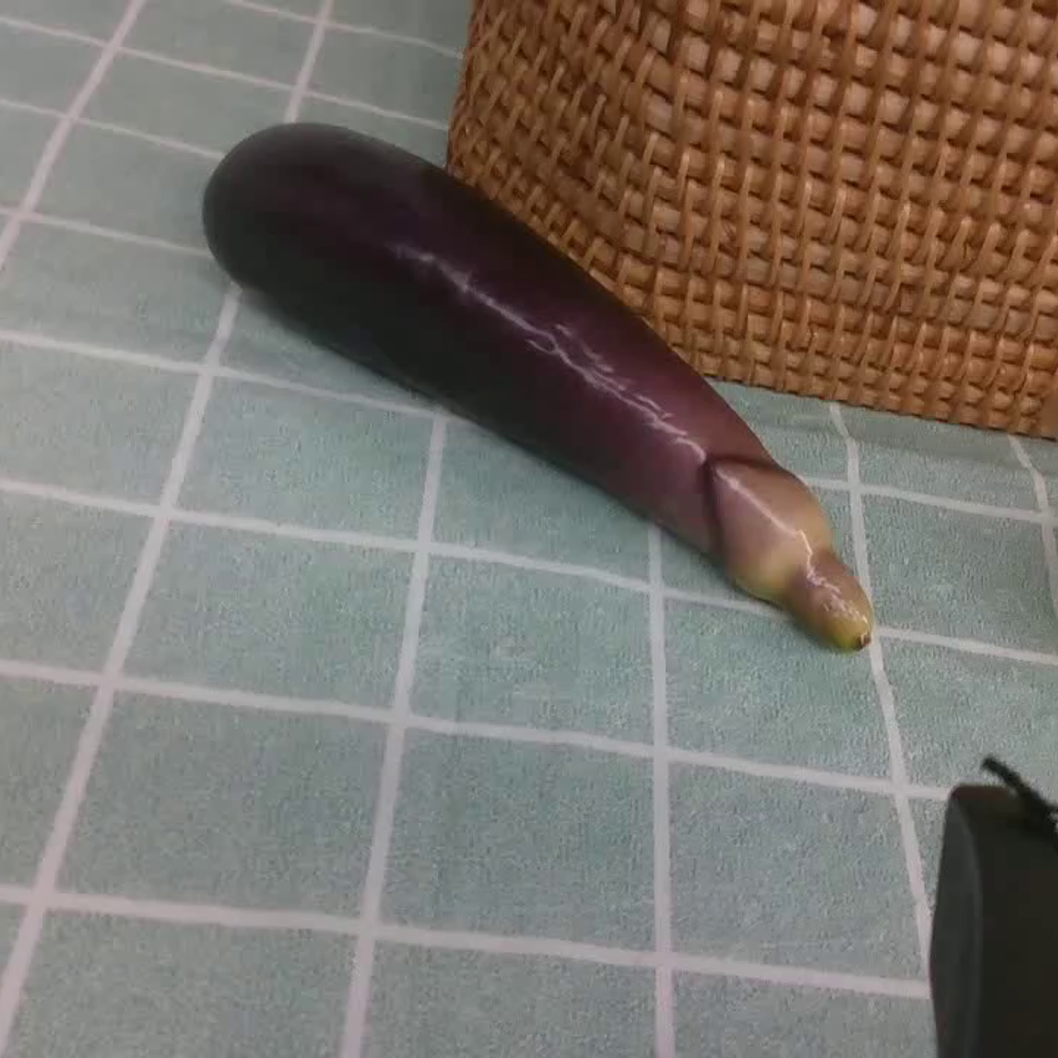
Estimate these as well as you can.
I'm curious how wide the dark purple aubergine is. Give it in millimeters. I'd estimate 38 mm.
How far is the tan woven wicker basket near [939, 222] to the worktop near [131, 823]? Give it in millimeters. Just about 199 mm.
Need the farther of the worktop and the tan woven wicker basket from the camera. The tan woven wicker basket is more distant.
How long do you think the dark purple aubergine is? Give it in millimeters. It's about 150 mm long.
